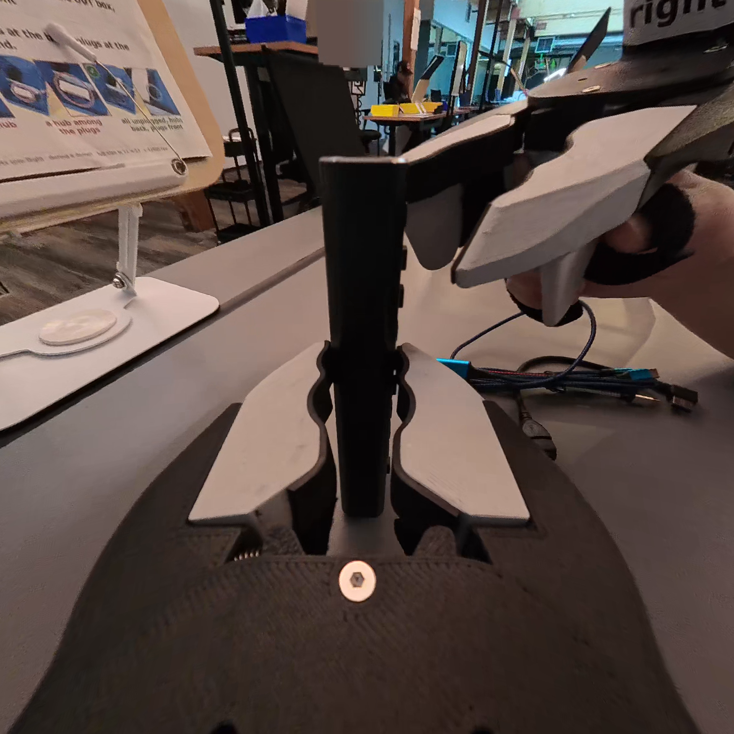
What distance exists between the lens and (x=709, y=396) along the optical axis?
250mm

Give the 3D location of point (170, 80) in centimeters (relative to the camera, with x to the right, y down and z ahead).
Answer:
(-16.6, -24.2, 26.0)

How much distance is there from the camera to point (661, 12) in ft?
0.40

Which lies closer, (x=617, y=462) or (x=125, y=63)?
(x=617, y=462)

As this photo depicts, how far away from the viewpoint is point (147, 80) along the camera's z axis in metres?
0.25

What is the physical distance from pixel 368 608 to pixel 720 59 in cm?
19.4

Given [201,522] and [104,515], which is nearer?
[201,522]

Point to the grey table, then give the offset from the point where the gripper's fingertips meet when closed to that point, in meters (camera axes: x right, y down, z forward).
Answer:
(198, 397), offset (-0.135, 0.034, 0.103)

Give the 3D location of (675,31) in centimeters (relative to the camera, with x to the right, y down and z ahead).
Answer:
(12.4, -13.4, 12.4)

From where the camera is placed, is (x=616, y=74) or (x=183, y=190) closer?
(x=616, y=74)

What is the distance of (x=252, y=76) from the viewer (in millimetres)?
1962

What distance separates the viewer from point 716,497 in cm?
18.6

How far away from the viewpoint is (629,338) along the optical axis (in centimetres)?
31.2

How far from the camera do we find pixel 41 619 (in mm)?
141

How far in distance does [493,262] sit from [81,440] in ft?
0.92

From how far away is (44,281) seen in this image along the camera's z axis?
6.594ft

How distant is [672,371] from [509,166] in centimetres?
25.7

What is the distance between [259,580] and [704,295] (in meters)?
0.27

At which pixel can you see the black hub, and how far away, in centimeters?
[363, 333], 10.8 centimeters
